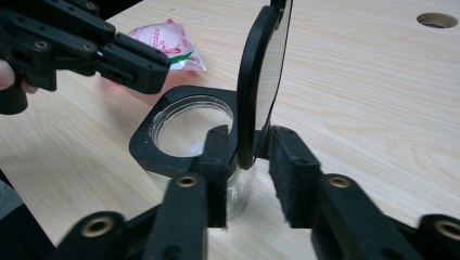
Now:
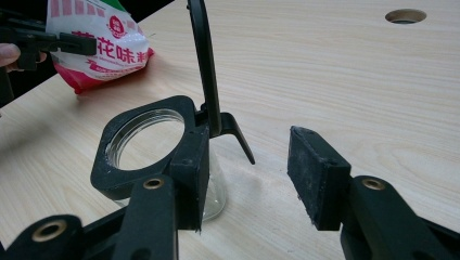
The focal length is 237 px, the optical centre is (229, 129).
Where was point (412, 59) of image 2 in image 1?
[445, 64]
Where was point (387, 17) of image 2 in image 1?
[418, 19]
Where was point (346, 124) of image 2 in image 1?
[382, 122]
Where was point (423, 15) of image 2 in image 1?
[454, 21]
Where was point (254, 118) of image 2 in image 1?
[289, 108]
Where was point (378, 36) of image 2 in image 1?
[409, 38]
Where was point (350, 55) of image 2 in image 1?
[383, 55]
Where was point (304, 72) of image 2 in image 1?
[336, 66]
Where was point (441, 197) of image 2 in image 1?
out of view
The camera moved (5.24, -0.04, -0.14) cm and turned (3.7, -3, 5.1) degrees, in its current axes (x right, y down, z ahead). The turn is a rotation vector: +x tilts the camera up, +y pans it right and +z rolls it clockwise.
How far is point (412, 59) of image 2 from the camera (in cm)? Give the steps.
In image 1: (445, 64)
Lens distortion: small
Corrected for the turn = (445, 64) rotated by (-3.7, 3, -5.1) degrees = (458, 57)
Parallax in x = 458 - 412 = 46 px
Pixels from centre = 458 - 229 = 229 px
Depth = (focal length × move right - pixels from centre × move ahead) / parallax = (237 × 5.24 - 229 × (-0.14)) / 46 = (1241.88 - (-32.06)) / 46 = 1273.94 / 46 = 27.7 cm
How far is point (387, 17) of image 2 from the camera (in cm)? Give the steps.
In image 1: (418, 19)
Lens distortion: small
Corrected for the turn = (418, 19) rotated by (-3.7, 3, -5.1) degrees = (423, 16)
Parallax in x = 423 - 387 = 36 px
Pixels from centre = 423 - 229 = 194 px
Depth = (focal length × move right - pixels from centre × move ahead) / parallax = (237 × 5.24 - 194 × (-0.14)) / 36 = (1241.88 - (-27.16)) / 36 = 1269.04 / 36 = 35.3 cm
